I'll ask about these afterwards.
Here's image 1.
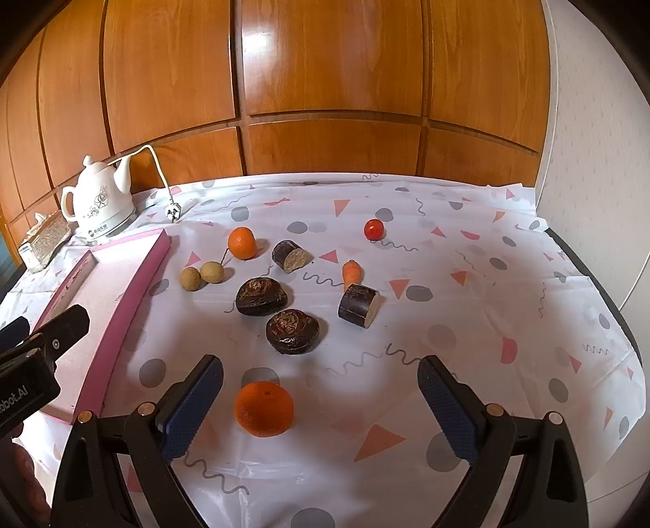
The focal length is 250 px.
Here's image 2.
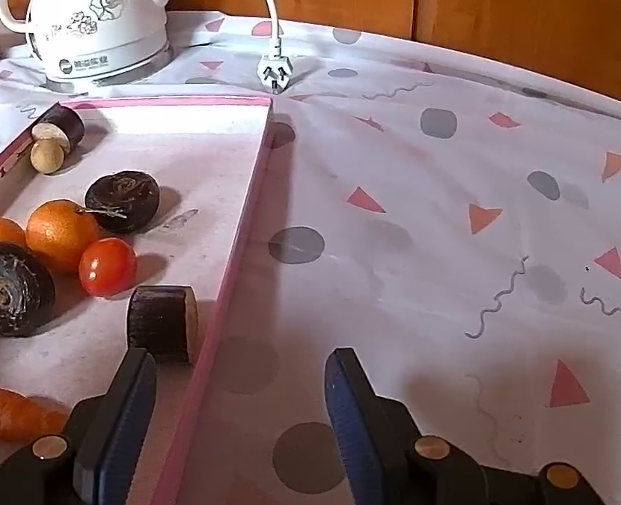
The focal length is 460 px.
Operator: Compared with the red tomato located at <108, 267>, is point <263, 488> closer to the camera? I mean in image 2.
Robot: yes
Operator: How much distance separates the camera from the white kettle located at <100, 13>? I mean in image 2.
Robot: The estimated depth of the white kettle located at <100, 13> from the camera is 0.373 meters.
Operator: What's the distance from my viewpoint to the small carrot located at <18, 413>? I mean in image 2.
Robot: Measured from the camera, the small carrot located at <18, 413> is 0.147 meters away.
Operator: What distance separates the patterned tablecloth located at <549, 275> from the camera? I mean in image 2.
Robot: The distance between the lens and the patterned tablecloth located at <549, 275> is 0.263 meters.
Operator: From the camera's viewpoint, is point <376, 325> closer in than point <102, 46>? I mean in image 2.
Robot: yes
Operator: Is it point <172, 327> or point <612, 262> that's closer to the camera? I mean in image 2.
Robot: Of the two, point <172, 327> and point <612, 262>, the one nearest the camera is point <172, 327>.
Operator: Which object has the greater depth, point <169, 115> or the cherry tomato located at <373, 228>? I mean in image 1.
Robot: As for point <169, 115> and the cherry tomato located at <373, 228>, the farther away is point <169, 115>.
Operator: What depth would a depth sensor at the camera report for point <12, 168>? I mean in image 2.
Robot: As far as I can tell, point <12, 168> is 0.275 meters from the camera.
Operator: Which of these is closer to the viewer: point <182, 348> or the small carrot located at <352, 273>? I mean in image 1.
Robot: Of point <182, 348> and the small carrot located at <352, 273>, the one in front from the camera's view is point <182, 348>.
